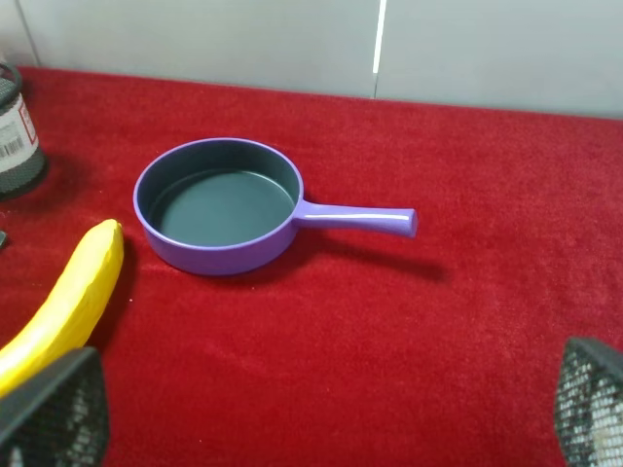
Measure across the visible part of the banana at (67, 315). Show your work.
True size: about 3.9 cm
Edges: (45, 299), (90, 332)
Size in pixels = sqrt((90 - 45)^2 + (332 - 299)^2) = 56 px
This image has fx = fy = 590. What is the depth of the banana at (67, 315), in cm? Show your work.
Depth = focal length * true size / size in pixels = 590 * 3.9 / 56 = 41.1 cm
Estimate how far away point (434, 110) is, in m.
0.677
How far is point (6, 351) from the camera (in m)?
0.398
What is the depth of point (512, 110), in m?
0.680
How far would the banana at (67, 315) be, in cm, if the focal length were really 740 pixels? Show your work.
Depth = focal length * true size / size in pixels = 740 * 3.9 / 56 = 51.5 cm
